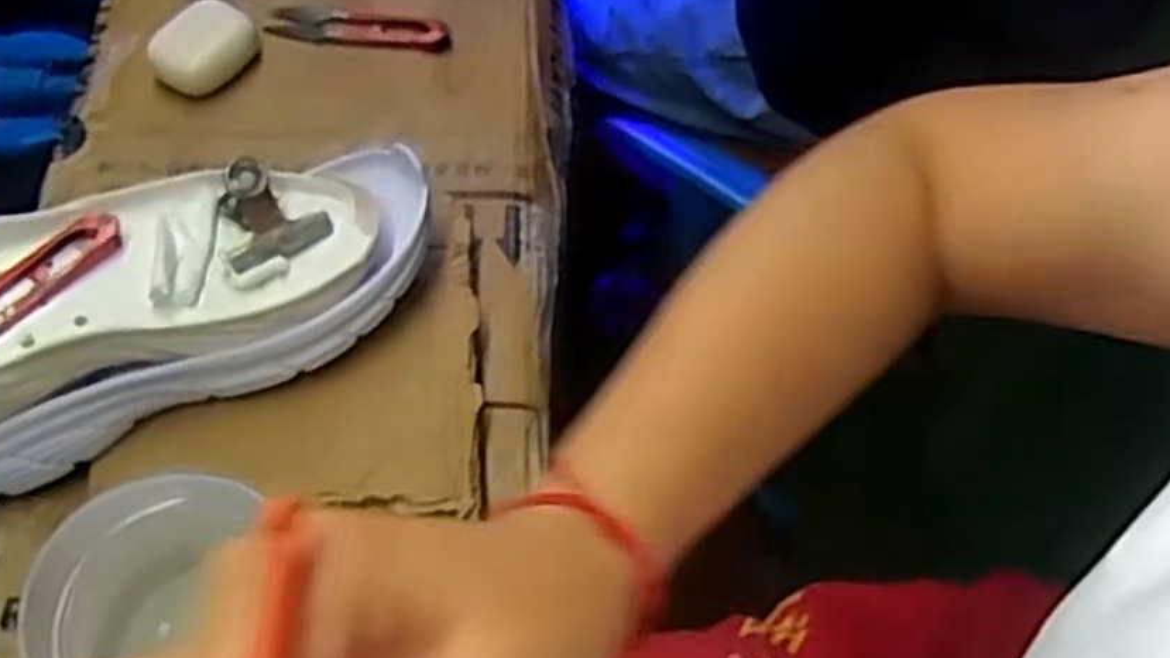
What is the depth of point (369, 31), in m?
0.649
